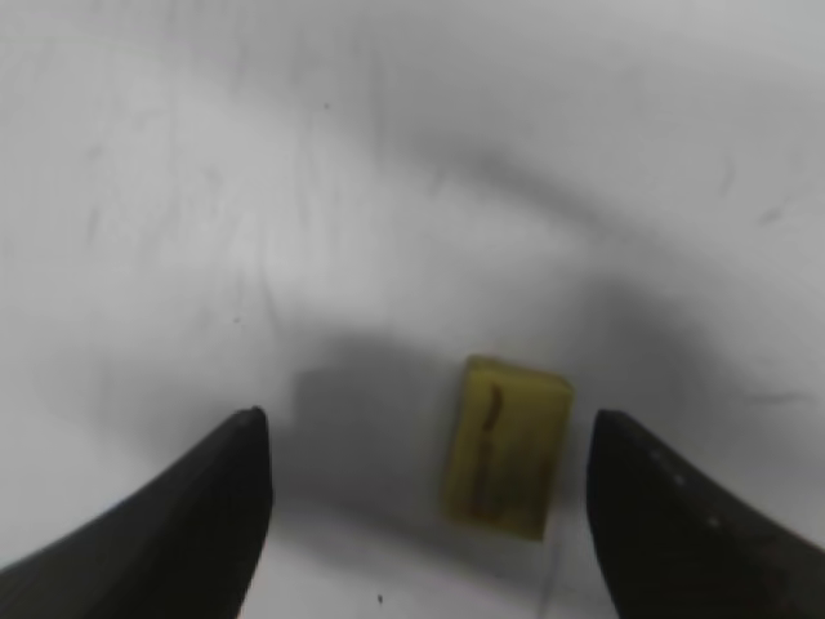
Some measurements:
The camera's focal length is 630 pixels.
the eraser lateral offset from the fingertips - right: 1.7 centimetres
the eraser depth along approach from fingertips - 0.8 centimetres
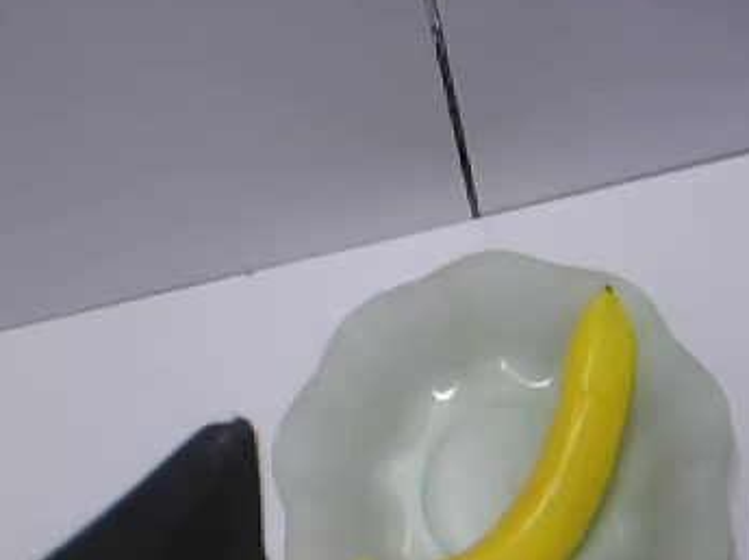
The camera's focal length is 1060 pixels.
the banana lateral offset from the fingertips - right: 2.2 centimetres
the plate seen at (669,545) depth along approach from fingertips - 30.8 centimetres
